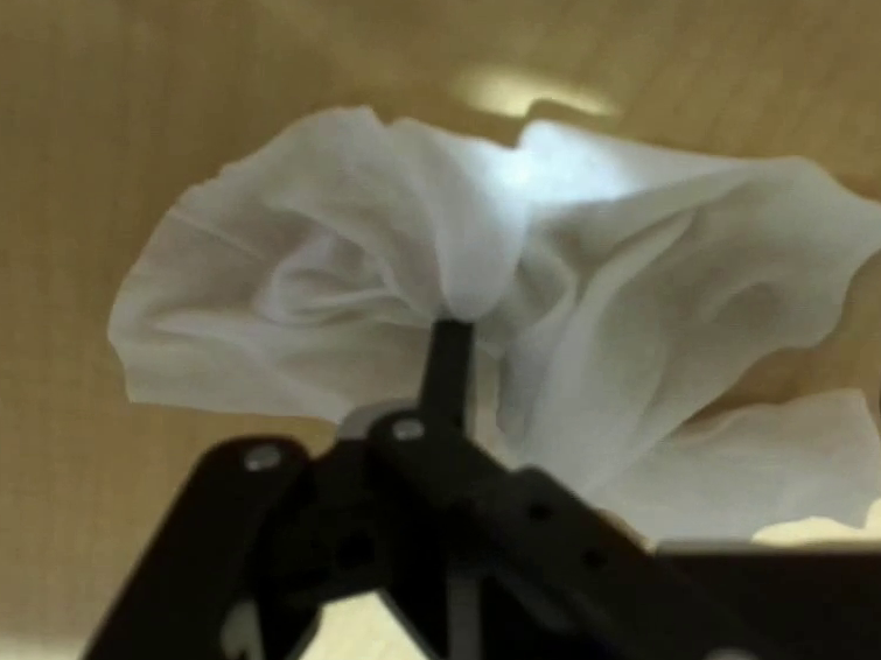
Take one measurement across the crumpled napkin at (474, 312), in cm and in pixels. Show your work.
Actual span ≈ 12.3 cm
Edges: (134, 264), (769, 355)
Apparent span = √((769 - 134)² + (355 - 264)²) = 641 px
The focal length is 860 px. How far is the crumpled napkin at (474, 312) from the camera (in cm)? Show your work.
Distance from the camera = focal length × actual span / apparent span = 860 × 12.3 / 641 = 16.5 cm
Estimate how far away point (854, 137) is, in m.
0.148
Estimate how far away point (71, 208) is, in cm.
15.6
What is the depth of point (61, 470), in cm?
20.2
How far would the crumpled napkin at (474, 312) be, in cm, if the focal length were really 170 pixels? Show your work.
Distance from the camera = focal length × actual span / apparent span = 170 × 12.3 / 641 = 3.3 cm
